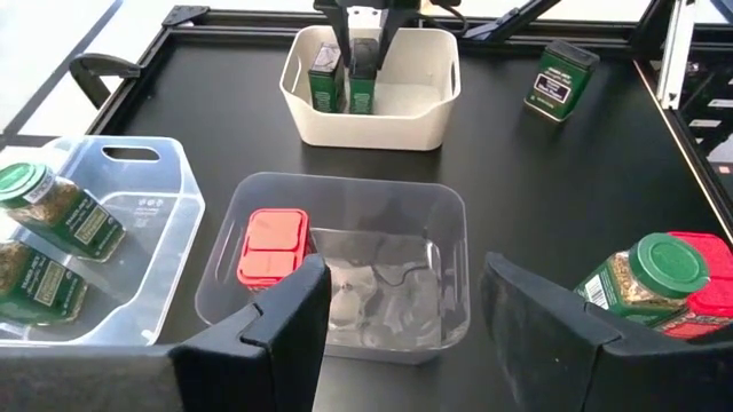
Q: Tell me which is closer to the gripper's fingertips, the red spice tin at column 278, row 246 or the green-lidded jar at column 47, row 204.
A: The red spice tin.
Q: Tell me whether the container at column 387, row 224 is left or right of the green-lidded jar in the image.
A: Right.
Q: If the camera-carrying gripper advances 50 centimeters, do the fingertips travel past the point even with the container at column 387, row 224? Reply YES or NO.
A: YES.
